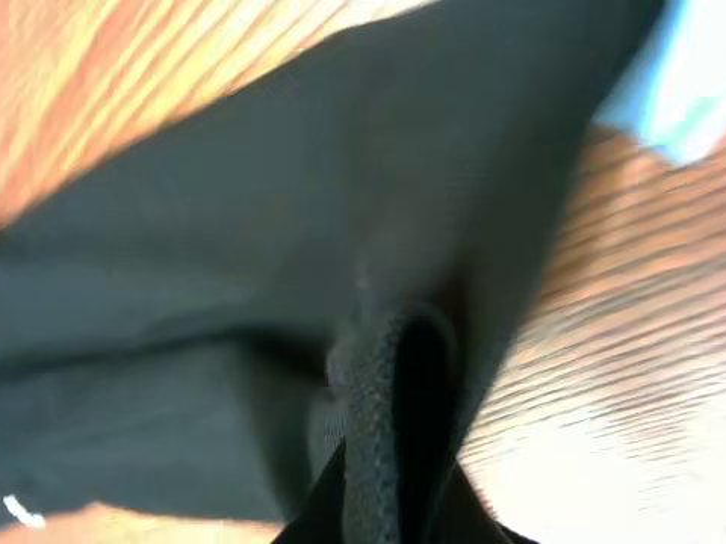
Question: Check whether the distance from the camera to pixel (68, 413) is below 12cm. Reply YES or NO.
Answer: NO

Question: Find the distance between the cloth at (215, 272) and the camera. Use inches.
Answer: Looks like 9in.

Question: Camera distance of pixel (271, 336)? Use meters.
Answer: It's about 0.22m away.

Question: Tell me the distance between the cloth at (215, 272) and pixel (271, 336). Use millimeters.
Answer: It's about 37mm.

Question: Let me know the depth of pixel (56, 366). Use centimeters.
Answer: 28cm from the camera.

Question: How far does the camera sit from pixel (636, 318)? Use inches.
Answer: That's 6in.

